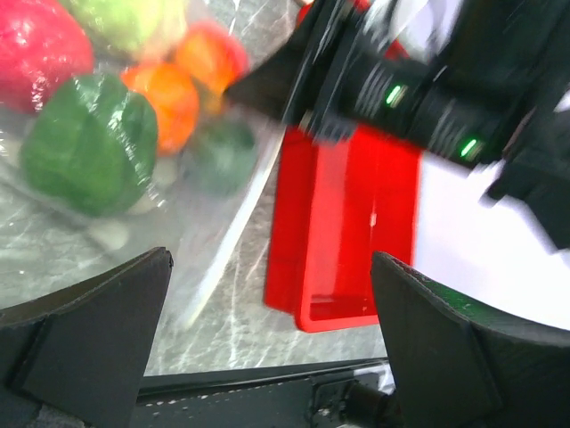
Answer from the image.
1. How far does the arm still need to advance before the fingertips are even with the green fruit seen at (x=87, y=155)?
84 mm
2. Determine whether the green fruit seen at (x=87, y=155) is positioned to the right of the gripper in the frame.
No
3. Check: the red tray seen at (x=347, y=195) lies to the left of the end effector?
No
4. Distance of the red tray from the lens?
569 mm
